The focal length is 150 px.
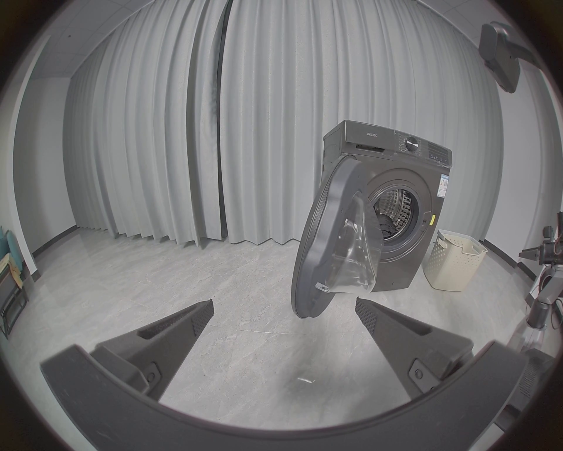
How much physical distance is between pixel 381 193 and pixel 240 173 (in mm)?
918

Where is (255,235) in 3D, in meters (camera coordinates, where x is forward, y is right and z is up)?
(1.234, -0.202, -0.085)

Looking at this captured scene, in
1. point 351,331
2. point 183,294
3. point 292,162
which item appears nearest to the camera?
point 351,331

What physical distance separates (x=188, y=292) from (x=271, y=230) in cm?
77.3

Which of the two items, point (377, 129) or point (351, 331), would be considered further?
point (351, 331)

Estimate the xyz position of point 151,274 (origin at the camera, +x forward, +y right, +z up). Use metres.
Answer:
(0.846, -0.909, -0.347)

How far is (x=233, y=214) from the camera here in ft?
3.820

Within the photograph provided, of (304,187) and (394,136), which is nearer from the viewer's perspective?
(394,136)

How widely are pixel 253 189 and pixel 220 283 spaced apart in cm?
67.4

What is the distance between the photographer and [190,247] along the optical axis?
119.3 cm

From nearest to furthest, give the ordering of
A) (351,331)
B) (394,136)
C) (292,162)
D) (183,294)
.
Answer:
(394,136) → (351,331) → (183,294) → (292,162)

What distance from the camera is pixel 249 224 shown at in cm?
121.6

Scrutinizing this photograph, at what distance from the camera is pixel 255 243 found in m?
1.258

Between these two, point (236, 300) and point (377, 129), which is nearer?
point (377, 129)

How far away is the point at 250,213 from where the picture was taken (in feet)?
3.840

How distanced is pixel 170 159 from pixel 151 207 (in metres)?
0.490

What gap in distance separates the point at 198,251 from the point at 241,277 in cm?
51.2

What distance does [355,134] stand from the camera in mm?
466

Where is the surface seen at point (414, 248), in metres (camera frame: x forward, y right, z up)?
(0.630, 0.700, -0.121)

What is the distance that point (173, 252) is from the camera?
112.0cm

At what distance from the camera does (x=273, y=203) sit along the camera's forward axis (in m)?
1.163

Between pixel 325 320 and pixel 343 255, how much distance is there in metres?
0.531

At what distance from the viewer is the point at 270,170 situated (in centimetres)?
107.0
